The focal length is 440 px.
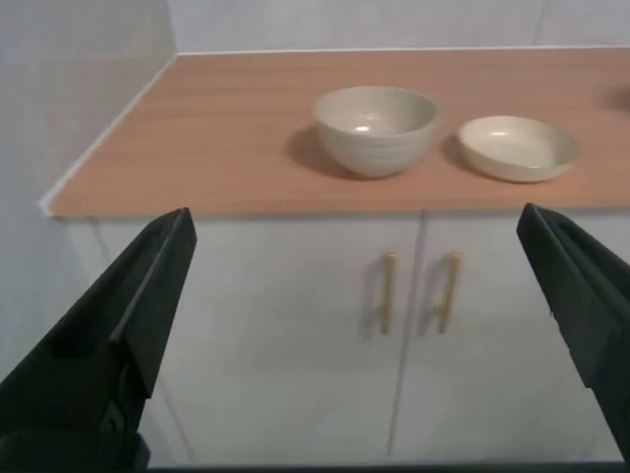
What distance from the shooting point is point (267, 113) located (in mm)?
680

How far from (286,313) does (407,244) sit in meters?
0.199

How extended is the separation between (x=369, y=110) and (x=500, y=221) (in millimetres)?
211

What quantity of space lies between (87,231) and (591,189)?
580mm

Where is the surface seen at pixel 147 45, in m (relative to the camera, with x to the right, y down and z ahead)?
(-0.272, -0.311, 0.725)

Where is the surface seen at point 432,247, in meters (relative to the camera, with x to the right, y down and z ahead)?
(0.145, 0.013, 0.536)

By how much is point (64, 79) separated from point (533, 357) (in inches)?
29.70

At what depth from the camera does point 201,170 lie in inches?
20.99

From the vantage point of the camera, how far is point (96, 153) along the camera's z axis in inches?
22.62

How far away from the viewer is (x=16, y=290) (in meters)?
0.456

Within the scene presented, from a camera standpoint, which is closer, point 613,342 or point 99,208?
point 613,342

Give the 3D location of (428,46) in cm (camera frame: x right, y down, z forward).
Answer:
(24.2, -40.1, 92.4)

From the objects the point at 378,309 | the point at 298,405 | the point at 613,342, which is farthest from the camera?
the point at 298,405

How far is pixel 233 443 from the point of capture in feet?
2.913

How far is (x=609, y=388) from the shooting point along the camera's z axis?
0.085m

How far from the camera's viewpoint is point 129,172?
20.81 inches

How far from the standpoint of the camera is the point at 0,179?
17.13 inches

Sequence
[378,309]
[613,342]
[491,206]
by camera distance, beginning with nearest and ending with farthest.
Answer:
[613,342] < [491,206] < [378,309]

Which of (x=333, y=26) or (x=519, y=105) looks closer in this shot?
(x=519, y=105)

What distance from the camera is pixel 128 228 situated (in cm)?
51.9

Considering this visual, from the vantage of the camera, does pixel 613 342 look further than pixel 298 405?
No

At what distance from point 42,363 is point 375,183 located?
448mm

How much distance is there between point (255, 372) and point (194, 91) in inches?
19.11
